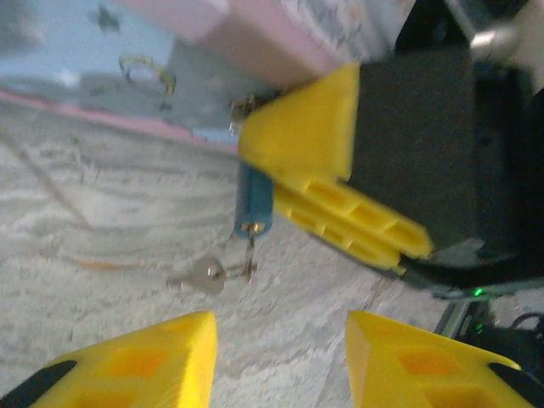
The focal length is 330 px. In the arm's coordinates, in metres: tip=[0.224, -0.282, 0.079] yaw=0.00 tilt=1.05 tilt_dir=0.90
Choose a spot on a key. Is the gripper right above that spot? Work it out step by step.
Key: at (205, 275)
Going straight down, the gripper lands at: (165, 322)
Error right in the image ≈ 0.017 m
Error up in the image ≈ 0.020 m
Image right, in the arm's axes = (cos(yaw), sin(yaw)) = (cos(0.00), sin(0.00)) = (1.000, 0.000)
Image up, in the arm's axes = (-sin(yaw), cos(yaw)) = (0.000, 1.000)
Move = error right × image right + error up × image up = 0.017 × (1.000, 0.000) + 0.020 × (0.000, 1.000) = (0.017, 0.020) m
Target = tip + move = (0.224, -0.282) + (0.017, 0.020) = (0.241, -0.262) m
Length of the move = √(0.017² + 0.020²) = 0.026 m
Lined up (within 0.02 m)? 0.026 ≥ 0.02, so no
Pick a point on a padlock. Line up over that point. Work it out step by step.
Padlock: at (253, 203)
Going straight down, the gripper lands at: (165, 322)
Error right in the image ≈ -0.008 m (measured parallel to the ground, though from here the point appears right of the landing spot)
Error up in the image ≈ 0.036 m
Image right, in the arm's axes = (cos(yaw), sin(yaw)) = (cos(0.00), sin(0.00)) = (1.000, 0.000)
Image up, in the arm's axes = (-sin(yaw), cos(yaw)) = (0.000, 1.000)
Move = error right × image right + error up × image up = -0.008 × (1.000, 0.000) + 0.036 × (0.000, 1.000) = (-0.008, 0.036) m
Target = tip + move = (0.224, -0.282) + (-0.008, 0.036) = (0.216, -0.246) m
Length of the move = √((-0.008)² + 0.036²) = 0.037 m
Lined up before moving (within 0.02 m)? 0.037 ≥ 0.02, so no
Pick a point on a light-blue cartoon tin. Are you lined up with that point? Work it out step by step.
Light-blue cartoon tin: at (103, 69)
Going straight down, the gripper lands at: (165, 322)
Error right in the image ≈ -0.050 m
Error up in the image ≈ 0.071 m
Image right, in the arm's axes = (cos(yaw), sin(yaw)) = (cos(0.00), sin(0.00)) = (1.000, 0.000)
Image up, in the arm's axes = (-sin(yaw), cos(yaw)) = (0.000, 1.000)
Move = error right × image right + error up × image up = -0.050 × (1.000, 0.000) + 0.071 × (0.000, 1.000) = (-0.050, 0.071) m
Target = tip + move = (0.224, -0.282) + (-0.050, 0.071) = (0.174, -0.211) m
Length of the move = √((-0.050)² + 0.071²) = 0.087 m
Lined up (within 0.02 m)? 0.087 ≥ 0.02, so no
